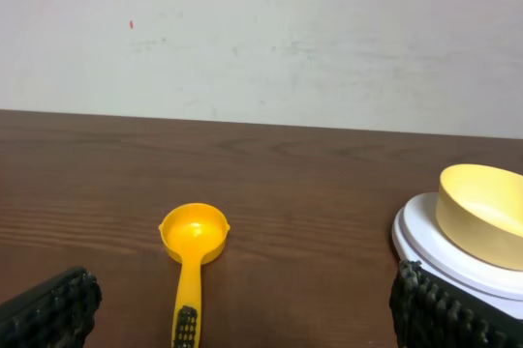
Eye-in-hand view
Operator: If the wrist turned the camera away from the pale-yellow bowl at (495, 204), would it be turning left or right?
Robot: Left
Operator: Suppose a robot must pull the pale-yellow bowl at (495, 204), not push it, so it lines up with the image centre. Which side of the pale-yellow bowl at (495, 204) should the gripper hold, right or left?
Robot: Left
